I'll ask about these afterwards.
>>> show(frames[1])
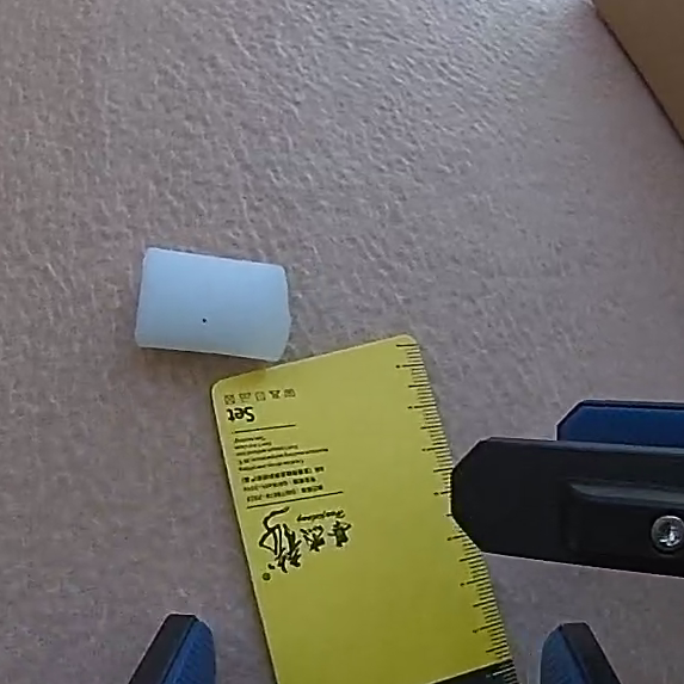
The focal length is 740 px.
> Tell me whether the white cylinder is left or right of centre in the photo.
Left
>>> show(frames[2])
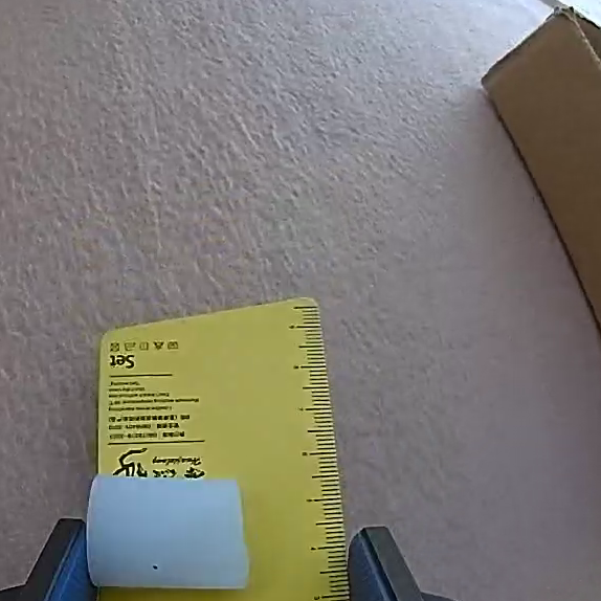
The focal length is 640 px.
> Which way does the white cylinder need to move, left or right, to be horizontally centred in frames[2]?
Right
